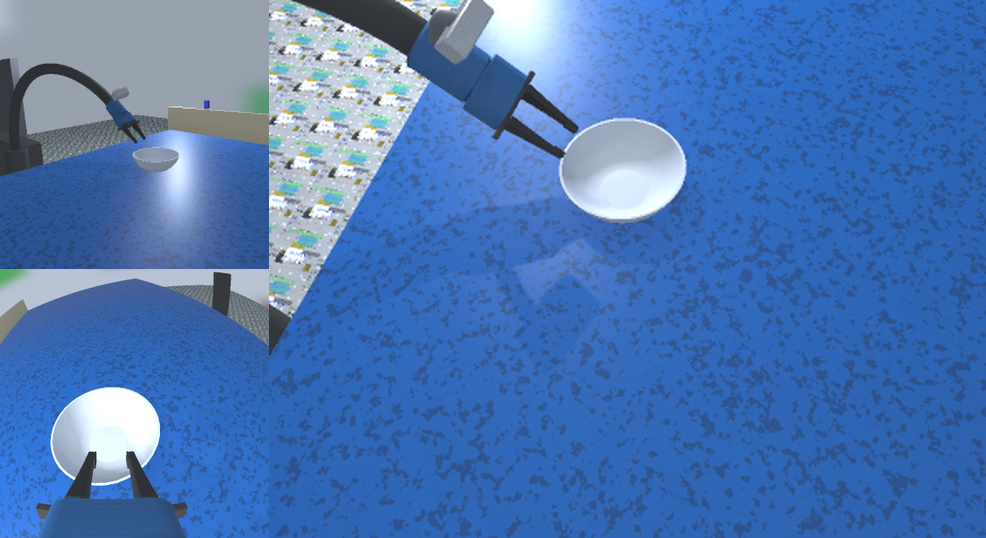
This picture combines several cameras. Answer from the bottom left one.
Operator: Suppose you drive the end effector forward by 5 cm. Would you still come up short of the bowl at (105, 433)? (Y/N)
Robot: Y.
